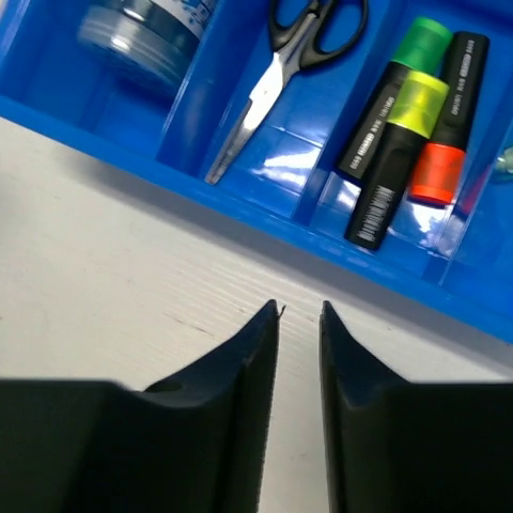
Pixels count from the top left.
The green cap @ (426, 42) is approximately 1.0 in in width.
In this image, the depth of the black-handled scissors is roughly 10.5 in.
